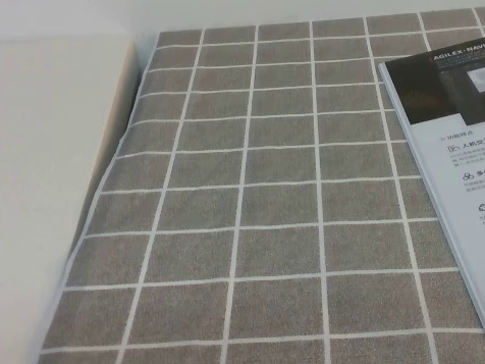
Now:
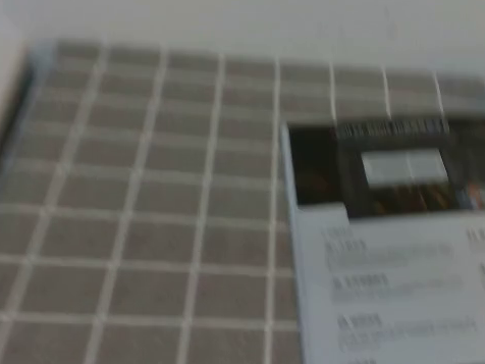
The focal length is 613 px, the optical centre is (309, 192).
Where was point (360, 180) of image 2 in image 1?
[470, 91]
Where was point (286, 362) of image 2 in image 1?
[431, 247]
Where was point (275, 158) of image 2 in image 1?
[379, 90]
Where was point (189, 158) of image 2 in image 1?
[295, 100]
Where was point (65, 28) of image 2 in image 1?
[164, 13]
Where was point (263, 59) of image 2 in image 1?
[350, 16]
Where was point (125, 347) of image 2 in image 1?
[266, 249]
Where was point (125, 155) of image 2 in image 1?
[235, 105]
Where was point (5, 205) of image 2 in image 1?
[133, 153]
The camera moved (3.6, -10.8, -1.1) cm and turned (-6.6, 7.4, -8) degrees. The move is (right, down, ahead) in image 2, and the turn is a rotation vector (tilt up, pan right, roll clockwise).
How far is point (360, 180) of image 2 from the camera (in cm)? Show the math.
Match in image 1: (470, 91)
Lens distortion: small
With the camera's turn undone = (470, 91) rotated by (6.6, -7.4, 8) degrees = (408, 39)
Disparity in y = 39 - 180 = -141 px
Pixels from centre = 39 - 192 = -153 px
Depth = (focal length * move down - pixels from centre * move ahead) / disparity = (613 * (-10.8) - (-153) * (-1.1)) / (-141) = (-6620.4 - 168.3) / (-141) = -6788.7 / (-141) = 48.1 cm
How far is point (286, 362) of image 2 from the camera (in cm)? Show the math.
Match in image 1: (431, 247)
Lens distortion: small
With the camera's turn undone = (431, 247) rotated by (6.6, -7.4, 8) degrees = (346, 187)
Disparity in y = 187 - 362 = -175 px
Pixels from centre = 187 - 192 = -5 px
Depth = (focal length * move down - pixels from centre * move ahead) / disparity = (613 * (-10.8) - (-5) * (-1.1)) / (-175) = (-6620.4 - 5.5) / (-175) = -6625.9 / (-175) = 37.9 cm
